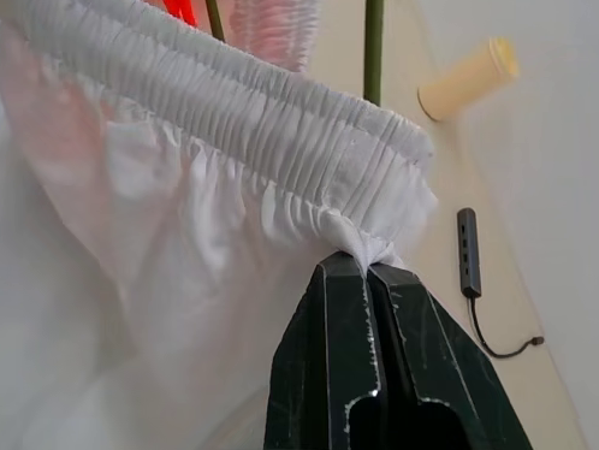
> What's the distance from my viewpoint to the spot at [69, 430]?
0.204 m
> Depth estimate for the spot at [294, 11], please.
0.143 m
> How much distance separates the camera from the spot at [137, 205]?
0.126 m
> Figure out the depth difference between the spot at [48, 31] and the closer spot at [377, 368]
0.062 m
> Find the distance between the spot at [77, 426] and the camera.
0.207 m
> Work out how far the spot at [500, 238] is from the camera's viewpoint.
0.618 m
